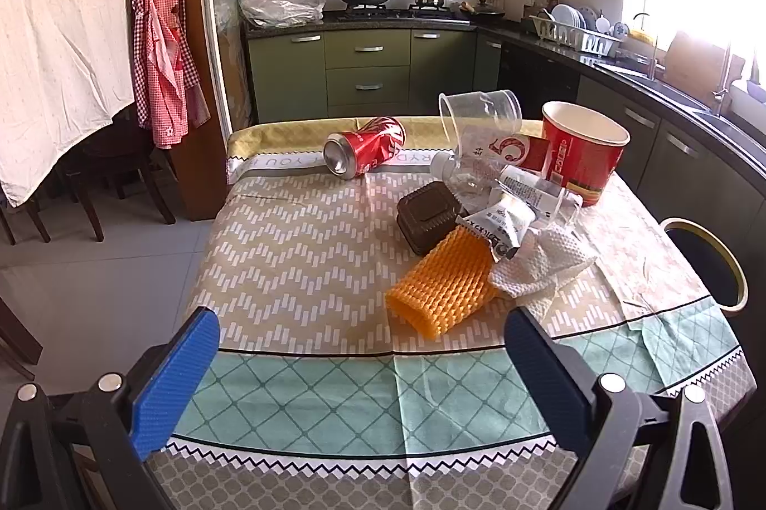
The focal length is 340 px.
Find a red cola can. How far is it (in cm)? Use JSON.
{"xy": [350, 153], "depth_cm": 40.8}
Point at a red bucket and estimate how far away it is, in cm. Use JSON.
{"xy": [588, 143], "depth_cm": 32.7}
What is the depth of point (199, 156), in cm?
130.2
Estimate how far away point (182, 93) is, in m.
1.080
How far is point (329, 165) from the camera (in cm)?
44.5
